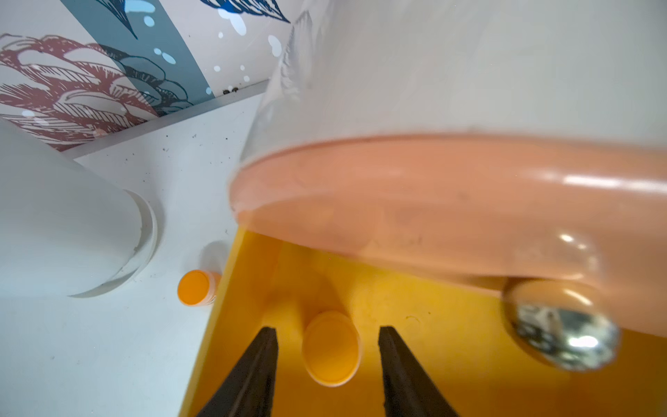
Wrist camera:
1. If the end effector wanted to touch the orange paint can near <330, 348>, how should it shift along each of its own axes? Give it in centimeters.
right 0.1 centimeters; down 3.7 centimeters; forward 1.9 centimeters
